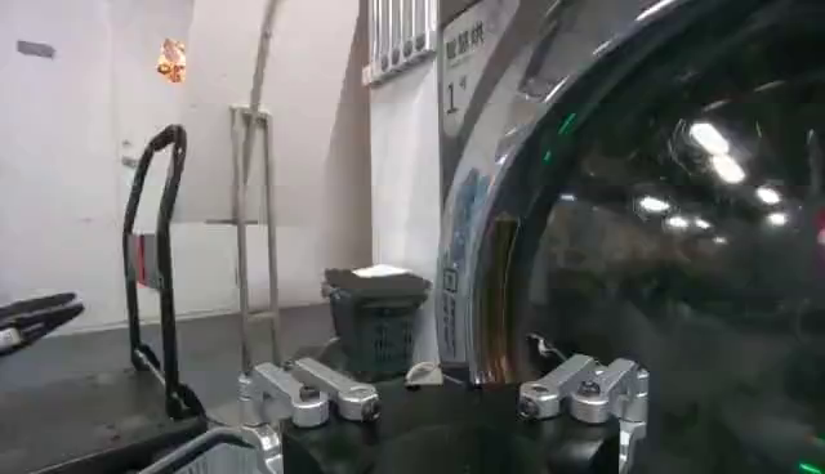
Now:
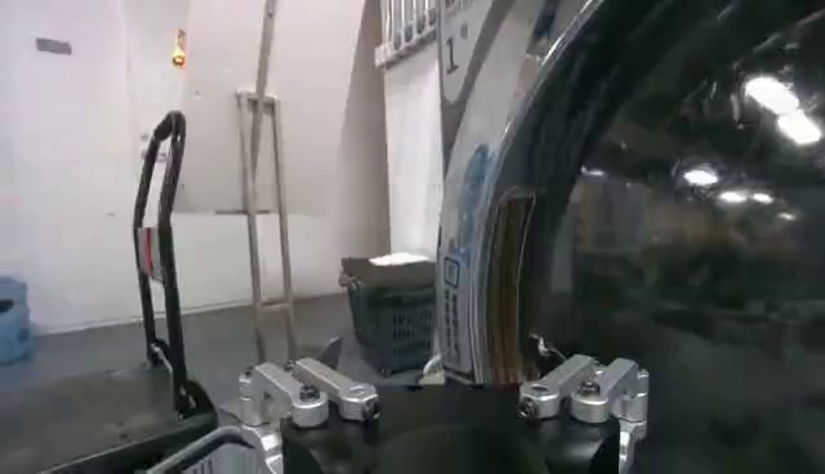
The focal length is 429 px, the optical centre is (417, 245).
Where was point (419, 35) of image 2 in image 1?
[406, 59]
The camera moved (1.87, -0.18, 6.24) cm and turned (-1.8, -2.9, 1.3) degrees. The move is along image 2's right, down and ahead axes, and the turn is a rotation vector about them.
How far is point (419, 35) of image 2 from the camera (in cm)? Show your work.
Match in image 1: (406, 59)
Lens distortion: small
Without the rotation = (406, 59) rotated by (1.8, 2.9, -1.3) degrees = (423, 43)
Disparity in y = 43 - 35 = 8 px, too small to triangulate
Estimated depth: about 186.3 cm
